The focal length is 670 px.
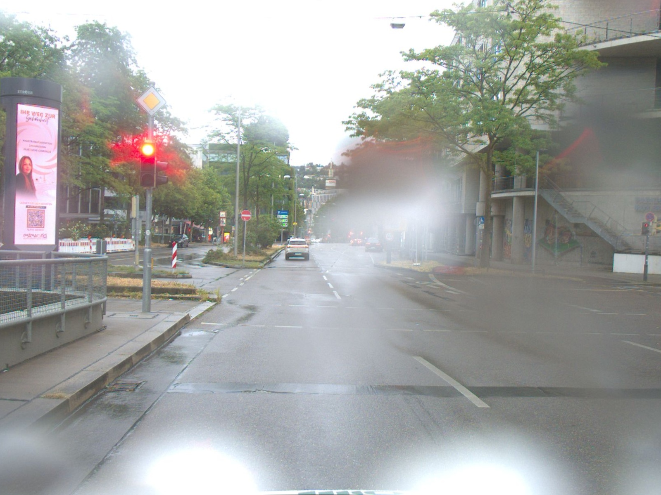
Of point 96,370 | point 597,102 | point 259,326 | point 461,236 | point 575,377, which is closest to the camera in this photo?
point 96,370

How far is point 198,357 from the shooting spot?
888cm

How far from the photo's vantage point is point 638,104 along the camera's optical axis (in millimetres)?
42062

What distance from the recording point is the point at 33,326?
290 inches

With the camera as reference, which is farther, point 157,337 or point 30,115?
point 30,115

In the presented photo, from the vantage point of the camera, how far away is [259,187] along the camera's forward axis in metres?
58.4

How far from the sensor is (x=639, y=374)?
8371mm

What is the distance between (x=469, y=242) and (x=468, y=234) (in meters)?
0.87

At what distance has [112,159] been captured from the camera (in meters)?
60.9

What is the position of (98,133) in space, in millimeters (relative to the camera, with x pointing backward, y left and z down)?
(-50584, 17699, -8345)

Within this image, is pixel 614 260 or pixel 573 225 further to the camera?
pixel 573 225

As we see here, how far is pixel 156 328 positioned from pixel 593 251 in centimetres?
3703

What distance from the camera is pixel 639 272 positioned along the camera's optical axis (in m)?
37.0

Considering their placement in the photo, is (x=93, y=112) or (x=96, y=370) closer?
(x=96, y=370)

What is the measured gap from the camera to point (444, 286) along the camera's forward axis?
86.2 feet

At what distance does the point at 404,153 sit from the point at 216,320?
107 ft

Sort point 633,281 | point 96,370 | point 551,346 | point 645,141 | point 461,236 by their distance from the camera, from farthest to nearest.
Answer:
1. point 461,236
2. point 645,141
3. point 633,281
4. point 551,346
5. point 96,370

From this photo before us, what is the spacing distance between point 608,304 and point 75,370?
15904 mm

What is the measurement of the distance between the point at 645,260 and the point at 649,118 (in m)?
7.99

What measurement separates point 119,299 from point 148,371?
8.59 meters

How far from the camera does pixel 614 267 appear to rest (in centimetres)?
3838

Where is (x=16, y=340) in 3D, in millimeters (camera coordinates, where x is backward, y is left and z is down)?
(-7062, 3352, 946)

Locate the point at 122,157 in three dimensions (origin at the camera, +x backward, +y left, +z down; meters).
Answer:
(-61.16, 19.27, -7.92)
